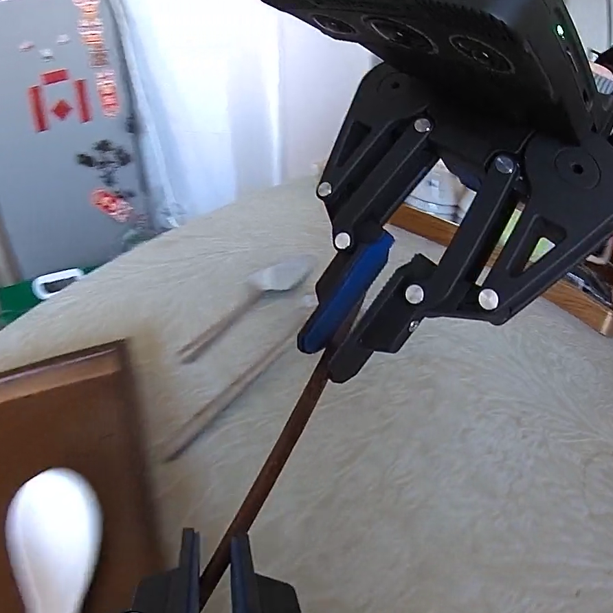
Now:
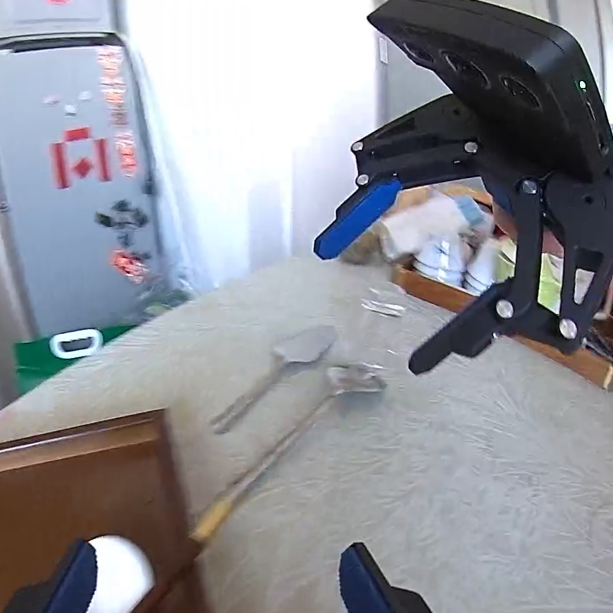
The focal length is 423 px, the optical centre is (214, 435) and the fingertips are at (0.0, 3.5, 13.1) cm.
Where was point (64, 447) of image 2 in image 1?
[24, 384]
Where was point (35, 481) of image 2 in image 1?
out of view
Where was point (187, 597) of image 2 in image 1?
[143, 533]
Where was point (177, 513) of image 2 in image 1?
[134, 446]
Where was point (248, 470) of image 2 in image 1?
[213, 401]
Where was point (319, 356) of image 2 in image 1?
[296, 284]
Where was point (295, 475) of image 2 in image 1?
[264, 406]
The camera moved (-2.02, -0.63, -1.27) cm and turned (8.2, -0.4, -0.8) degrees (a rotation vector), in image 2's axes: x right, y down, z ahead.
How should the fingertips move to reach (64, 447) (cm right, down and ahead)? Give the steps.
Match in image 1: (24, 384)
Lens distortion: too large to triangulate
Depth ≈ 26.5 cm
Right of the camera ≈ -9.8 cm
Down from the camera ≈ 0.8 cm
From the fingertips = (right, down, depth) - fingertips = (-9.8, 0.8, 26.5) - (0.0, 3.5, 13.1) = (-9.8, -2.7, 13.4) cm
Is that point where the fingertips would close? no
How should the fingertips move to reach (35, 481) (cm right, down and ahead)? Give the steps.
Match in image 1: out of view, so can't triangulate
Depth ≈ 25.6 cm
Right of the camera ≈ -11.6 cm
Down from the camera ≈ 3.0 cm
From the fingertips = (right, down, depth) - fingertips = (-11.6, 3.0, 25.6) - (0.0, 3.5, 13.1) = (-11.6, -0.5, 12.5) cm
Is that point where the fingertips would close? no
